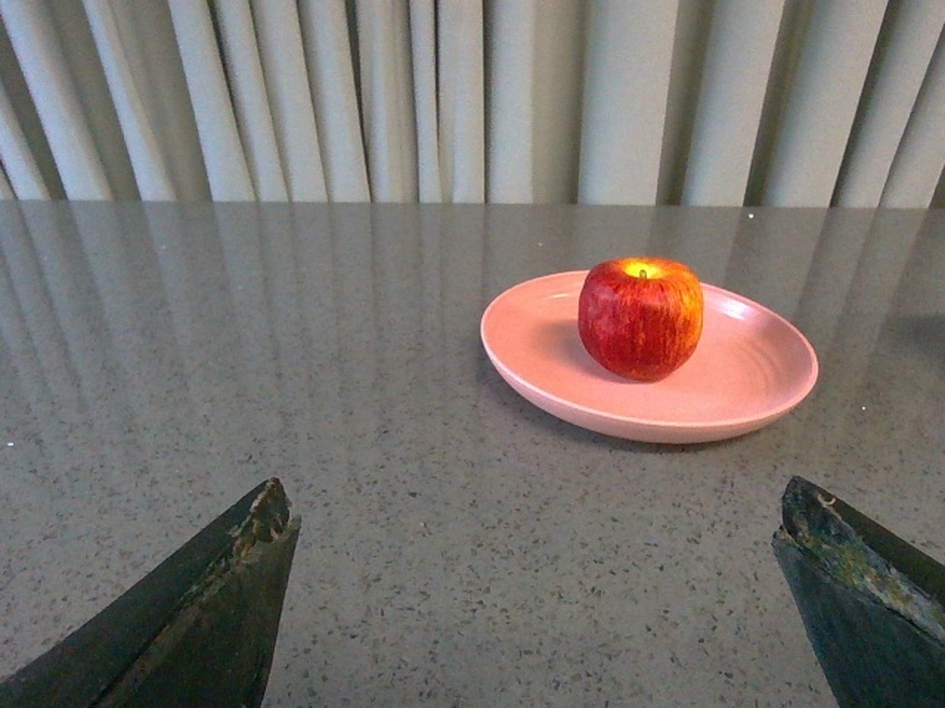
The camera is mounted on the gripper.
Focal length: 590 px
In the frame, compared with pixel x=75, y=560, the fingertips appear higher.
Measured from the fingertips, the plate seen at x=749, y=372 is 299mm away.
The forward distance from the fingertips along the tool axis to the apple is 208mm.
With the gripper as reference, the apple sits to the right.
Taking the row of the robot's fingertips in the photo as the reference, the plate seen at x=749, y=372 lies above it.
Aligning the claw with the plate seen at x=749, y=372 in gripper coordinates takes 159mm right and 113mm down.
